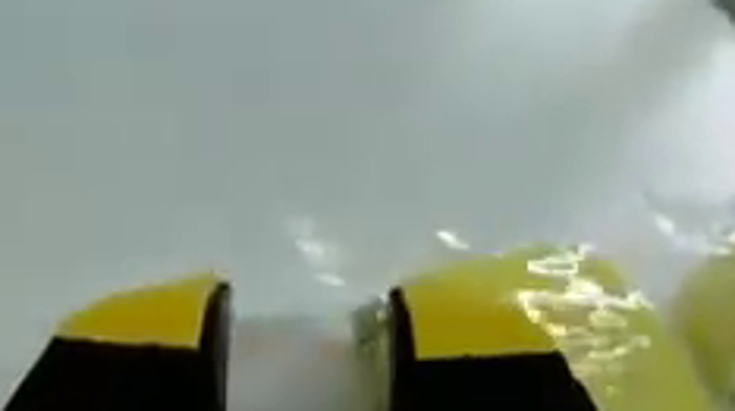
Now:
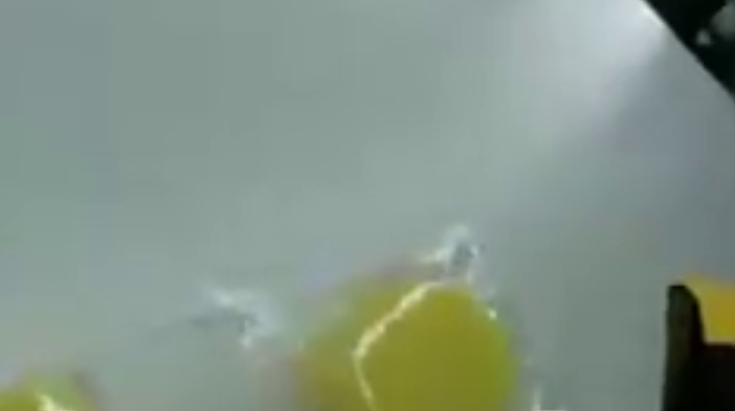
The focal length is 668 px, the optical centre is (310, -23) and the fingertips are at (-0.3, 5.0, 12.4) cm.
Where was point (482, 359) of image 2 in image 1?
out of view
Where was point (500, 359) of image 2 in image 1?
out of view
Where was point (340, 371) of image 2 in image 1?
[734, 289]
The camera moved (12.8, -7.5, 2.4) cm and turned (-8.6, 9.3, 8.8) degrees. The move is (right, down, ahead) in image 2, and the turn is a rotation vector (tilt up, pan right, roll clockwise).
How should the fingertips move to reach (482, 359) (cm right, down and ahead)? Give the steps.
In image 1: out of view, so can't triangulate
Depth ≈ 22.1 cm
Right of the camera ≈ 6.6 cm
Down from the camera ≈ 14.7 cm
From the fingertips = (right, down, depth) − fingertips = (6.6, 14.7, 22.1) − (-0.3, 5.0, 12.4) = (6.9, 9.7, 9.7) cm
Between the fingers? no
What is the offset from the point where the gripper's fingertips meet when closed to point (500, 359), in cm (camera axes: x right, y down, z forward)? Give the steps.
In image 1: out of view, so can't triangulate
Depth ≈ 22.5 cm
Right of the camera ≈ 7.5 cm
Down from the camera ≈ 15.1 cm
From the fingertips = (right, down, depth) − fingertips = (7.5, 15.1, 22.5) − (-0.3, 5.0, 12.4) = (7.8, 10.1, 10.1) cm
Between the fingers? no
